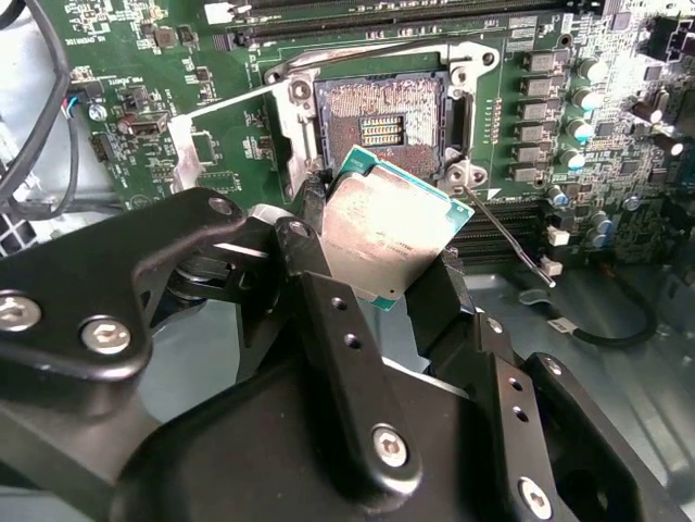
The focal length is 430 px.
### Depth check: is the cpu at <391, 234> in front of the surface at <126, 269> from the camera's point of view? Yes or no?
No.

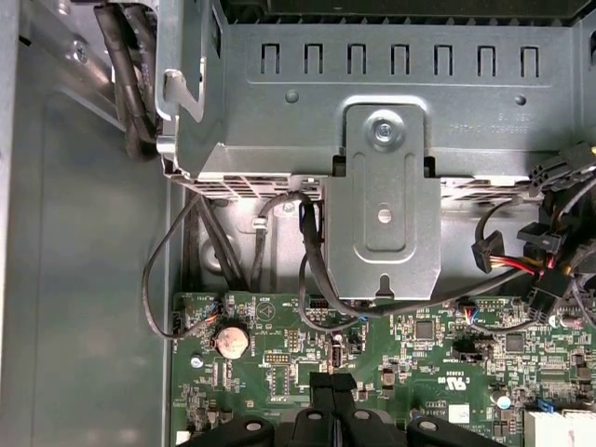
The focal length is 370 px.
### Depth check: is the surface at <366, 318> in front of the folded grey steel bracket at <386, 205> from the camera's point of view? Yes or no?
No.

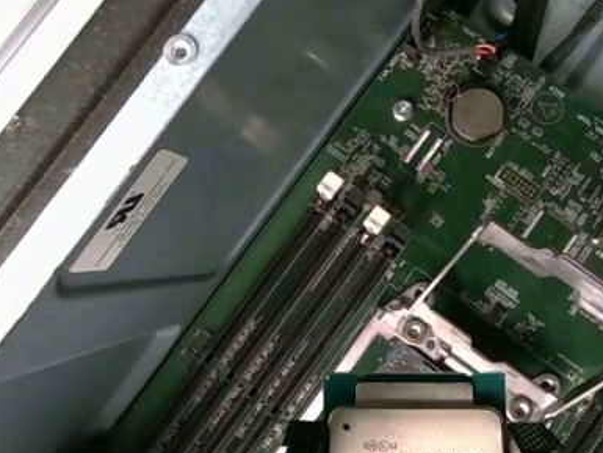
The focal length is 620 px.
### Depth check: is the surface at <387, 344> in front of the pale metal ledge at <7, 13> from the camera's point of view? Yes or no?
Yes.

